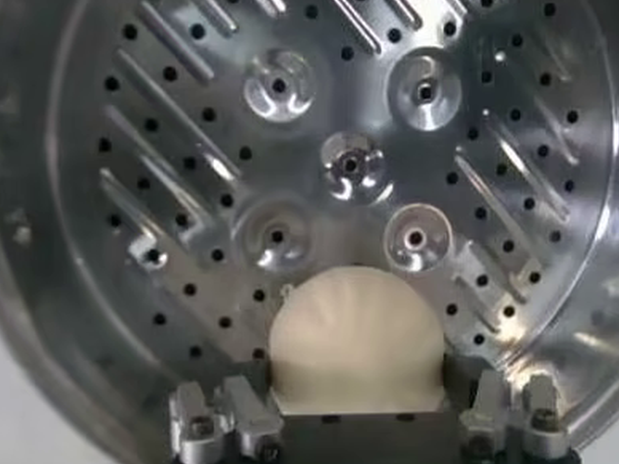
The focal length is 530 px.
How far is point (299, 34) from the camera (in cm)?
25.0
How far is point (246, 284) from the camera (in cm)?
27.1
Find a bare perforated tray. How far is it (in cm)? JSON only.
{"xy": [152, 144], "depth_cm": 25.2}
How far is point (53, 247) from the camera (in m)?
0.23
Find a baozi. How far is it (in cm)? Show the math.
Location: (356, 340)
Edge pixels: (268, 340), (444, 340)
Size in pixels = 444 − 268 = 176 px
True size ≈ 7.8 cm
Distance = focal length × true size ÷ size in pixels = 530 × 7.8 ÷ 176 = 23.5 cm
